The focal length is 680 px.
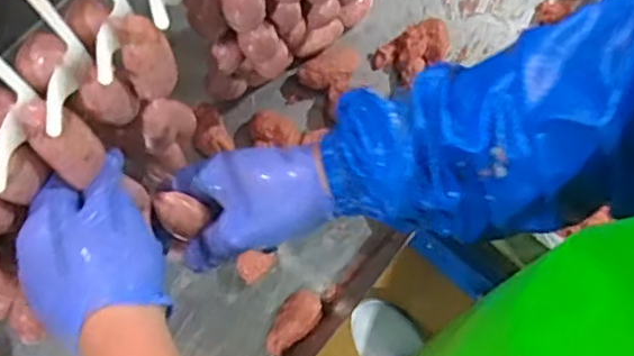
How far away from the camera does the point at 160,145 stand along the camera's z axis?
481 millimetres

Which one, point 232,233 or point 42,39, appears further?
point 232,233

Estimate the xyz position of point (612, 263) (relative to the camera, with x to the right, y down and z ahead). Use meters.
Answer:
(0.124, 0.036, 0.290)

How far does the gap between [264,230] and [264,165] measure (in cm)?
4.3

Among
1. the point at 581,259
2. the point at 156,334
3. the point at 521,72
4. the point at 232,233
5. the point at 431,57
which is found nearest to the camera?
the point at 581,259

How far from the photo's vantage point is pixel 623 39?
1.185 feet

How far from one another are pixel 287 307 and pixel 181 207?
0.21 meters

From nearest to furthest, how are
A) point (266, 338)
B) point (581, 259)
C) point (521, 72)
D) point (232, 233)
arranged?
point (581, 259), point (521, 72), point (232, 233), point (266, 338)

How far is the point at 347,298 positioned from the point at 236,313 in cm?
10.7

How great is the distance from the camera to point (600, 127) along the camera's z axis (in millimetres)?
356

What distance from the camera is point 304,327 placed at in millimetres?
627

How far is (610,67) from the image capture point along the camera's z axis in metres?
0.36

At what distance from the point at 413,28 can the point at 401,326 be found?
0.70 metres

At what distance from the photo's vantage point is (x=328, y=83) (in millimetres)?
682

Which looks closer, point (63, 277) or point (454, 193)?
point (63, 277)

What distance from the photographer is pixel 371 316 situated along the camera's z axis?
125.7 centimetres

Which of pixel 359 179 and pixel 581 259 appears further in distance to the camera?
pixel 359 179

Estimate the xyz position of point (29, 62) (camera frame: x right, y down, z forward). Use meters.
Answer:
(-0.157, -0.063, 0.371)

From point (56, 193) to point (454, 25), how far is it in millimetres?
489

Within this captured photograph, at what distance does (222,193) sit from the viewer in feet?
1.48

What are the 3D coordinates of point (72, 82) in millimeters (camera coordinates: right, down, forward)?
(-137, -53, 379)

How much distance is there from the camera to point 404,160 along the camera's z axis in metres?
0.41

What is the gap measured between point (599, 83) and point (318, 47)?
36.8 cm
